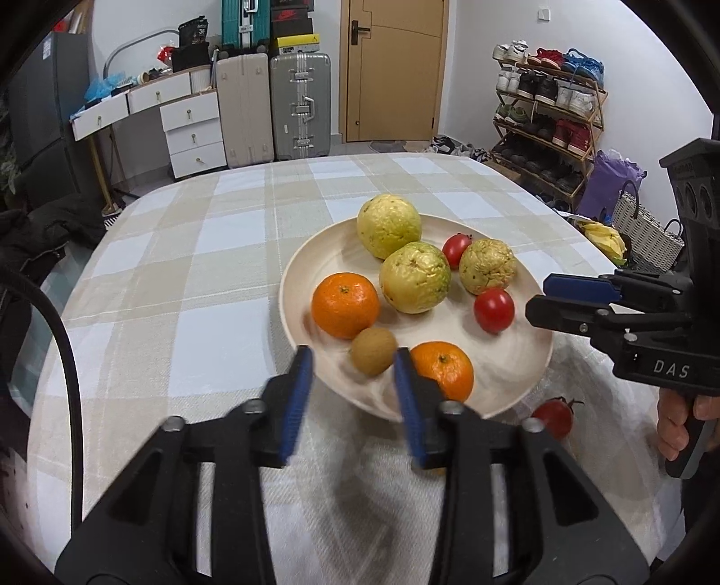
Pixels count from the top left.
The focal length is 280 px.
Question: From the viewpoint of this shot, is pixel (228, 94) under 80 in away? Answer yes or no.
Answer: Yes.

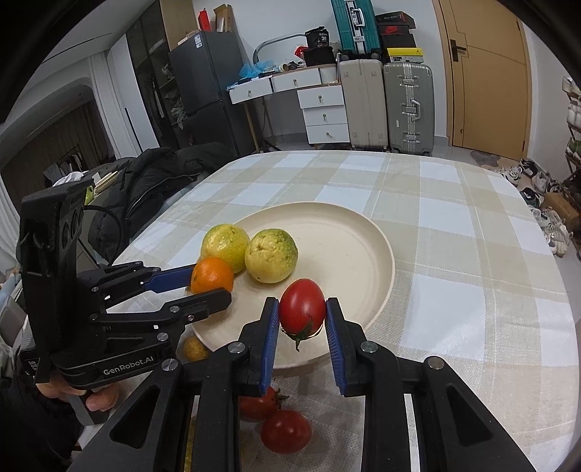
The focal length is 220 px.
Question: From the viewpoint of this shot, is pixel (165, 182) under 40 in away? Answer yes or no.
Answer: Yes.

